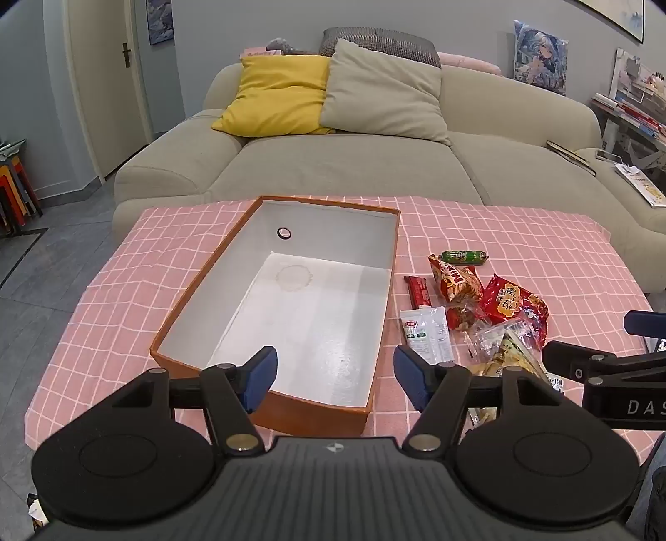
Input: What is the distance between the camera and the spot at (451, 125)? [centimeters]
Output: 107.6
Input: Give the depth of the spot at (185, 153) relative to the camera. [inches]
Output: 30.6
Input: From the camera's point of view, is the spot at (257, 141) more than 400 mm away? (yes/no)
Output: Yes
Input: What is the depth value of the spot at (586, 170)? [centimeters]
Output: 90.0
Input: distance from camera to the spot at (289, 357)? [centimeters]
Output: 37.7
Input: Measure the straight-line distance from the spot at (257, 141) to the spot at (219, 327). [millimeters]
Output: 782
